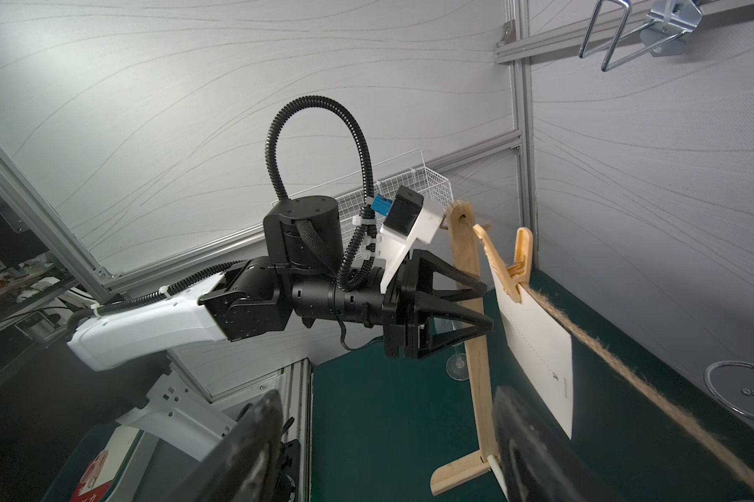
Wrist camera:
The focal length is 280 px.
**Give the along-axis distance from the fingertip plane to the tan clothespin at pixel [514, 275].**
13.3 cm.

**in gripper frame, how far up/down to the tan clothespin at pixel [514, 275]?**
Down by 3.4 cm.

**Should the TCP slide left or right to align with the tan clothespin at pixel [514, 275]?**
Right.

